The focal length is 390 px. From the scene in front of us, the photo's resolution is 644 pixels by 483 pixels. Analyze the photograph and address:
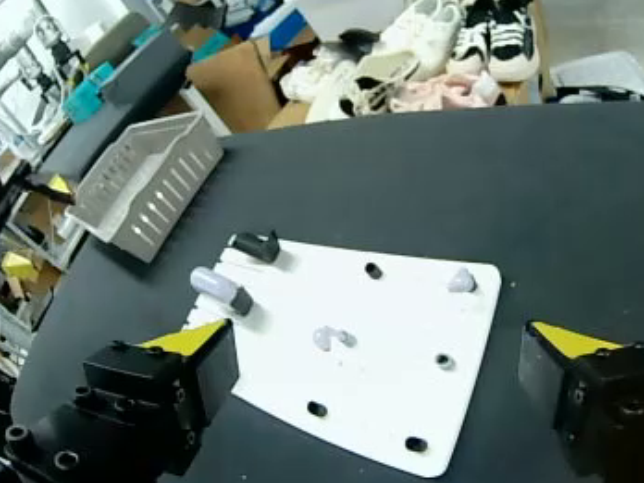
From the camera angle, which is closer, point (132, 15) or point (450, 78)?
point (450, 78)

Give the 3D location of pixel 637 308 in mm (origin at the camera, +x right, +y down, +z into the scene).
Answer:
(204, 54, 195)

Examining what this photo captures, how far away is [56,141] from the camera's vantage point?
8.191ft

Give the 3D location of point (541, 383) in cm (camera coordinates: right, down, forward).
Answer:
(5.6, 4.0, 8.7)

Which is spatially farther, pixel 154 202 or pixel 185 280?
pixel 154 202

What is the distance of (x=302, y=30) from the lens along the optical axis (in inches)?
81.52

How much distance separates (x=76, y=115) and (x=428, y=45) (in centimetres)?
200.3

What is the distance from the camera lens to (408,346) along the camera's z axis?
0.27 metres

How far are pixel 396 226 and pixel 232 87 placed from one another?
1523 mm

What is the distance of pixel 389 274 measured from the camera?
1.028ft

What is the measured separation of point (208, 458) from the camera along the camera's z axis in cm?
30.9

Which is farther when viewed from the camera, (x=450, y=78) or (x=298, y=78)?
(x=298, y=78)

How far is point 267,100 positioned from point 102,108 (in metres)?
0.93

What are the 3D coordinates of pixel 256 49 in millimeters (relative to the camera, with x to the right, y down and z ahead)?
(-298, -792, 1483)

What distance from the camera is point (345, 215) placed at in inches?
15.26

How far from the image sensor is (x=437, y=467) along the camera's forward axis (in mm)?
211

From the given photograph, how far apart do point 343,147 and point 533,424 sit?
36.1cm

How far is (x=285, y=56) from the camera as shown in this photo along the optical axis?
1871mm

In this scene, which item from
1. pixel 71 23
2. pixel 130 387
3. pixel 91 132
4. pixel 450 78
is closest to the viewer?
pixel 130 387

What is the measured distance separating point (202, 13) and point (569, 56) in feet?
11.73

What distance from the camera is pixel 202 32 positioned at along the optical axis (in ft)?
10.21

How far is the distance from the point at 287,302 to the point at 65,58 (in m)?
1.52

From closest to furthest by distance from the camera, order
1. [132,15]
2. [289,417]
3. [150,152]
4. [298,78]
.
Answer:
[289,417] → [150,152] → [298,78] → [132,15]
